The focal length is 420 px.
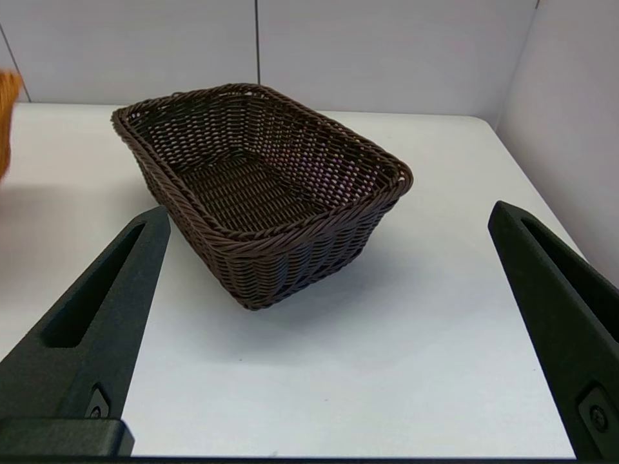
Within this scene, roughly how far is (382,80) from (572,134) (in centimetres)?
28.4

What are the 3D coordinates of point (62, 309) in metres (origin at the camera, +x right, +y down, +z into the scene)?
(-0.049, 0.015, 0.080)

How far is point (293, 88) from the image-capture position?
0.685 m

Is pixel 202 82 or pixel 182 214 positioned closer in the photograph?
pixel 182 214

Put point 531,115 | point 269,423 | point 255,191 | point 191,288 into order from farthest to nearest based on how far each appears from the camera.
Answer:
point 531,115
point 255,191
point 191,288
point 269,423

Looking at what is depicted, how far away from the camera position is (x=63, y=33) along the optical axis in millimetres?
627

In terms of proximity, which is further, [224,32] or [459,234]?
[224,32]

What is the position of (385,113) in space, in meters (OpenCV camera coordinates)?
(0.121, -0.191, 0.678)

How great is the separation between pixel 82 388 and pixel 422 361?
0.944 feet

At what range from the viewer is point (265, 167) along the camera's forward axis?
0.520 metres

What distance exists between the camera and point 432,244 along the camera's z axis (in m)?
0.426

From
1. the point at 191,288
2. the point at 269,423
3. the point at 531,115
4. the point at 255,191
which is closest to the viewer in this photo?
the point at 269,423

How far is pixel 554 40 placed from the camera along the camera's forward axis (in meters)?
0.561

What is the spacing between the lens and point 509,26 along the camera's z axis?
619mm

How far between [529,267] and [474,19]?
63.0cm

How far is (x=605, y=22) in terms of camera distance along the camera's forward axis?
0.470 metres

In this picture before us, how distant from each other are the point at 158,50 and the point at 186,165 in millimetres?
258

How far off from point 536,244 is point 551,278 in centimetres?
1.1

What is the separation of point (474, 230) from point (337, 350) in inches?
8.58

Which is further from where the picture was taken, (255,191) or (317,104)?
(317,104)

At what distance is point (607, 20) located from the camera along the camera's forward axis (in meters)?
0.465

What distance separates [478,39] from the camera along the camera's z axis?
632 millimetres

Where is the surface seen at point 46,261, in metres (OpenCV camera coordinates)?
(-0.255, 0.029, 0.391)
